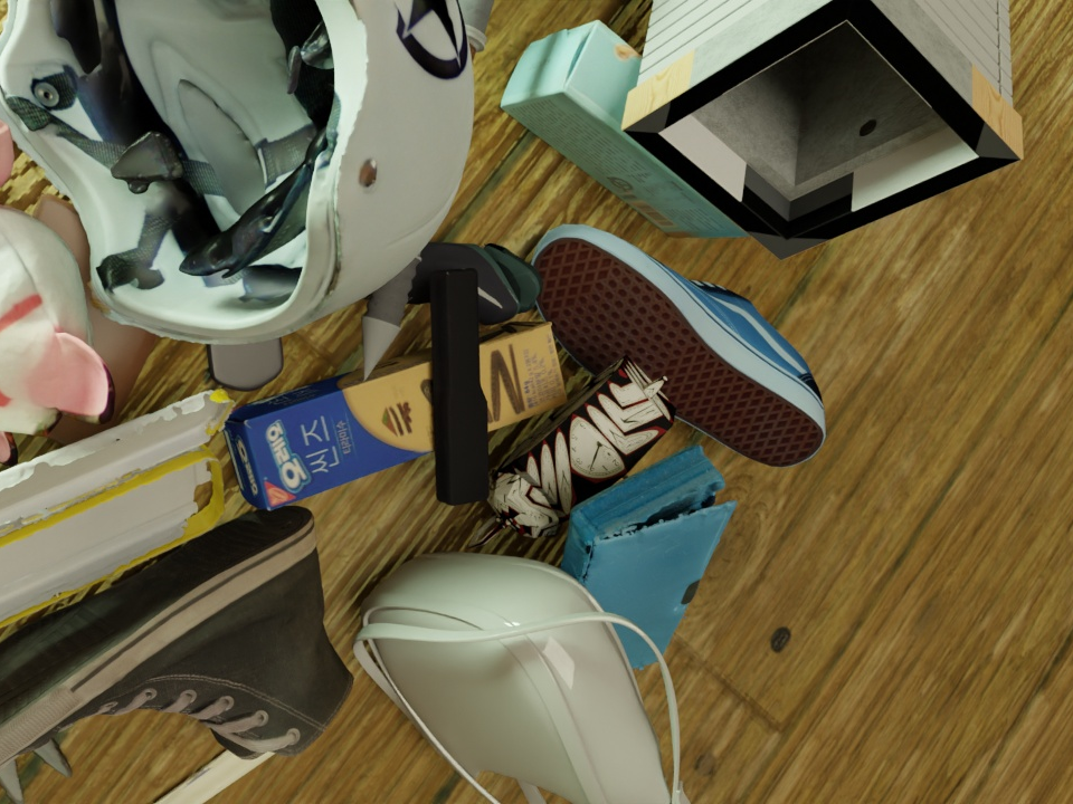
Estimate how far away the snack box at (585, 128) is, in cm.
65.5
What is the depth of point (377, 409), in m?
0.591
